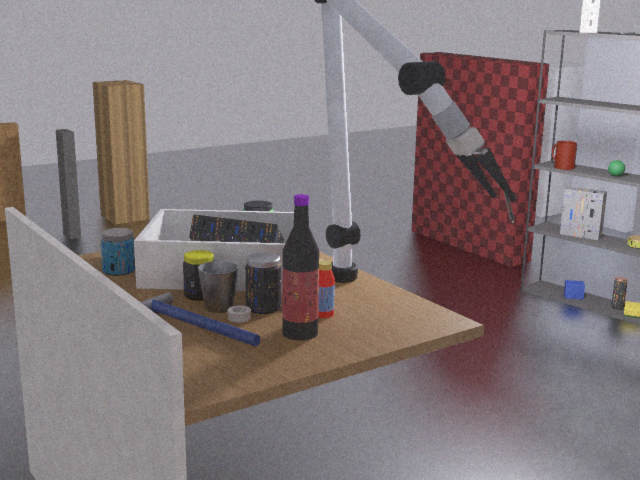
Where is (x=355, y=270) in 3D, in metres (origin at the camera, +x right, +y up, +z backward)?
(0.089, -0.076, -2.117)

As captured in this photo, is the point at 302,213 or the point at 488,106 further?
the point at 488,106

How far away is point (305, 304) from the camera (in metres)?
1.746

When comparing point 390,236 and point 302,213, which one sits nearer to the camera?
point 302,213

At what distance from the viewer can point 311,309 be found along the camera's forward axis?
1756mm

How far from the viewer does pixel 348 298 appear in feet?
6.588

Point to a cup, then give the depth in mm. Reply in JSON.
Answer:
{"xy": [218, 285], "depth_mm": 1877}

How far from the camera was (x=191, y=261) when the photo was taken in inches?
76.76

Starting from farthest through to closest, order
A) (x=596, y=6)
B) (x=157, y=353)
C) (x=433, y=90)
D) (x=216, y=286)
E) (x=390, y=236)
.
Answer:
(x=390, y=236)
(x=596, y=6)
(x=216, y=286)
(x=433, y=90)
(x=157, y=353)

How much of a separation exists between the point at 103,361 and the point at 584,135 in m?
3.858

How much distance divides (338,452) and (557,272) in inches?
78.89

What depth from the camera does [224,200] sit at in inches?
210.95

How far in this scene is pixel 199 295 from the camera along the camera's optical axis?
196.9cm

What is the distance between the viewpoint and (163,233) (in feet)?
7.524

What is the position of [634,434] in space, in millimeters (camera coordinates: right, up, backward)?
(976, -604, -2629)

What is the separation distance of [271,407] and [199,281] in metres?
0.925

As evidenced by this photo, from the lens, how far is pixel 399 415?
2.721m

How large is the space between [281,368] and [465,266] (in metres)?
2.660
